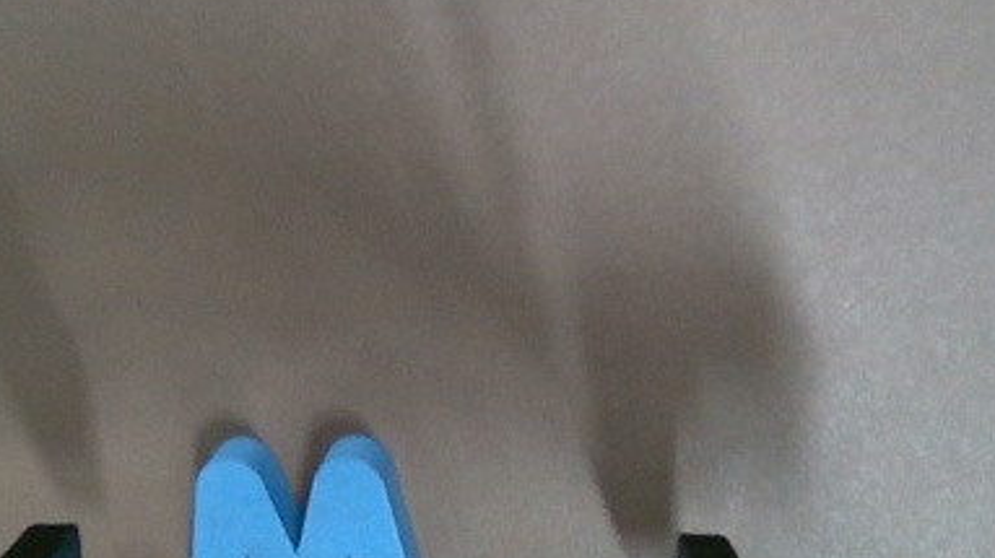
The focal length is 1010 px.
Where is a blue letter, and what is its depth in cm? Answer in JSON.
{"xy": [255, 543], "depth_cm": 16.1}
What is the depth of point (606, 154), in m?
0.148
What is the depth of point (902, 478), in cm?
15.2
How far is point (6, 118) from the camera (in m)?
0.159
